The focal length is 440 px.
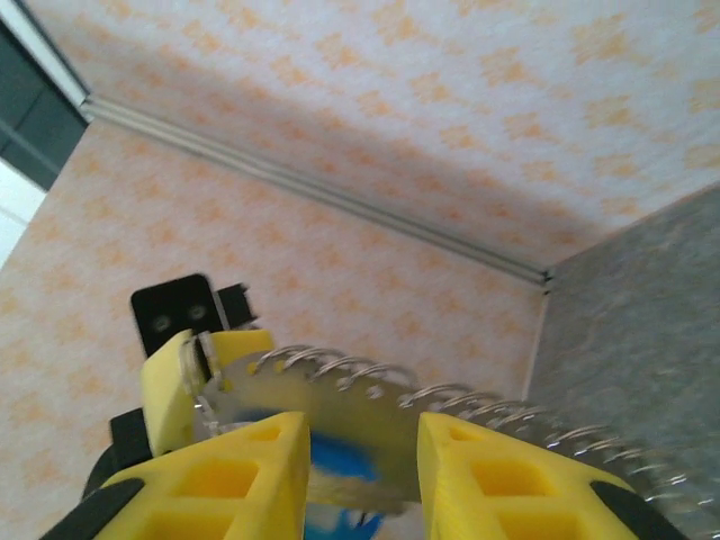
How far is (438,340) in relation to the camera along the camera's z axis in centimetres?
83.5

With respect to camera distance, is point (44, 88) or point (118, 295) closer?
point (118, 295)

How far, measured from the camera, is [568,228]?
712 mm

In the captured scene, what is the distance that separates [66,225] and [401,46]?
2.227 feet

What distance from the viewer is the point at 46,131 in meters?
2.504

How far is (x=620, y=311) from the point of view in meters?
0.580

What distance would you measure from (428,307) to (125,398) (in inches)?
21.86

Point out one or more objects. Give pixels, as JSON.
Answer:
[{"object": "pale metal keyring", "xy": [371, 394]}]

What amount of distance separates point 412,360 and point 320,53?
539 mm

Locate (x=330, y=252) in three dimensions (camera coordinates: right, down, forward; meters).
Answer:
(-0.066, -0.026, 0.846)

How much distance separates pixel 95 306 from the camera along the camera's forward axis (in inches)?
30.08

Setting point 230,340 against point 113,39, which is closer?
point 230,340

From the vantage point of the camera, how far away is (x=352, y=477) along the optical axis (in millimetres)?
125

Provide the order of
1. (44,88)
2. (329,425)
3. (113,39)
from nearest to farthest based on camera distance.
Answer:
1. (329,425)
2. (113,39)
3. (44,88)

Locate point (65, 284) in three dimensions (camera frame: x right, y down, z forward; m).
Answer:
(-0.525, 0.031, 0.767)

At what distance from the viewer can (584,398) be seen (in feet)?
1.929

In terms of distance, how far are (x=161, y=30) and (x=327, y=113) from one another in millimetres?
247

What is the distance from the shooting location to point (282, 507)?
0.220ft
